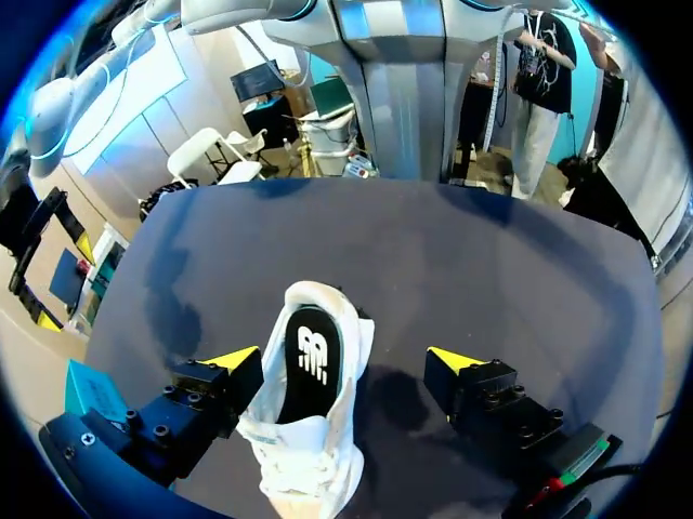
Operator: Verify: the insole at column 312, row 362 has smaller depth from the camera than pixel column 482, row 194.
1. Yes 2. No
Robot: 1.
Operator: In terms of distance to the camera, which is greater: pixel column 195, row 136 or pixel column 439, row 346?
1. pixel column 439, row 346 2. pixel column 195, row 136
Robot: 2.
Operator: Range to pixel column 226, row 196?
1. 27.7 centimeters 2. 52.3 centimeters 3. 98.8 centimeters
Robot: 2.
Operator: Please estimate how far pixel column 357, row 175 lies from the insole at column 312, row 362.
1. 103.9 centimeters 2. 205.8 centimeters
Robot: 1.
Operator: From where the camera is, is pixel column 393, row 162 the more distant one compared to pixel column 357, row 175?
1. Yes 2. No
Robot: 2.
Operator: What's the z-distance of pixel column 329, row 102 from the camera?
1. 194.2 centimeters 2. 127.5 centimeters
Robot: 2.
Operator: Could you tell me how far apart pixel column 482, row 194 and pixel column 226, row 196 really are?
1. 98.7 centimeters 2. 59.2 centimeters
Robot: 2.
Operator: Taking depth into account, what's the distance between pixel column 329, row 102 and pixel column 393, row 162?
1. 99.8 centimeters 2. 16.4 centimeters 3. 29.9 centimeters 4. 54.7 centimeters
Robot: 1.
